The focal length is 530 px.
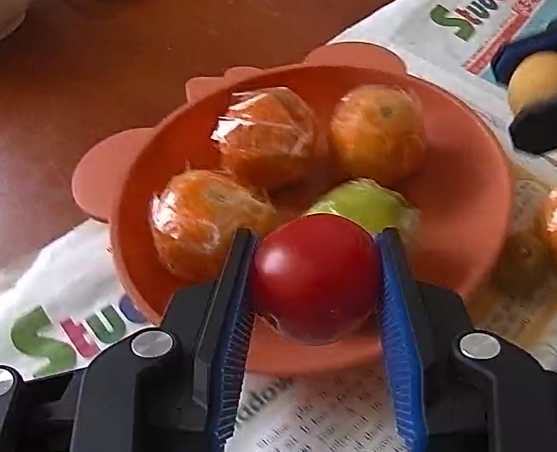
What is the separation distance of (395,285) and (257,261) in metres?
0.03

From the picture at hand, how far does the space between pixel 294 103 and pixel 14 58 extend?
0.644ft

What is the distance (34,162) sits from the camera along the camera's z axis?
236 mm

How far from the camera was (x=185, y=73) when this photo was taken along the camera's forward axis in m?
0.27

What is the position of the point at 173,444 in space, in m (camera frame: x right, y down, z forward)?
(-0.016, 0.034, 0.075)

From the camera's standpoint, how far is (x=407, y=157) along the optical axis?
0.20 m

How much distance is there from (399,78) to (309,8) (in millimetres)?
115

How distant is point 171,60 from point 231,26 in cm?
4.8

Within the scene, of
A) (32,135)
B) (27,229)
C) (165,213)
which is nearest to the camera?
(165,213)

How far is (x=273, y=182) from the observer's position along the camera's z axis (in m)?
0.20

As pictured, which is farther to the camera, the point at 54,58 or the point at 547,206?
the point at 54,58

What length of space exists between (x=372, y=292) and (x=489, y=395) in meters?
0.04

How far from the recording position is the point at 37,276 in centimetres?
19.2

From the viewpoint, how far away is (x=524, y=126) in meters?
0.14

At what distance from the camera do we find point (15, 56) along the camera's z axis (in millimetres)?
286

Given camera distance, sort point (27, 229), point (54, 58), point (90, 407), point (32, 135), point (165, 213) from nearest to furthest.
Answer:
1. point (90, 407)
2. point (165, 213)
3. point (27, 229)
4. point (32, 135)
5. point (54, 58)

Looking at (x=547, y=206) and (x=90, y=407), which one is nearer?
(x=90, y=407)

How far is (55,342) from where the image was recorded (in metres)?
0.18

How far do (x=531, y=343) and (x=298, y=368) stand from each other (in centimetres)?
9.2

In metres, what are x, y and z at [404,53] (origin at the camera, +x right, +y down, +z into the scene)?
(0.070, -0.095, 0.275)

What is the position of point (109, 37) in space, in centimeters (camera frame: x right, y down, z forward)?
(-10.5, -11.1, 29.5)

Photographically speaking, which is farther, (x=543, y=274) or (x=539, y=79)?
(x=543, y=274)

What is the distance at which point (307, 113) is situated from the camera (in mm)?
206
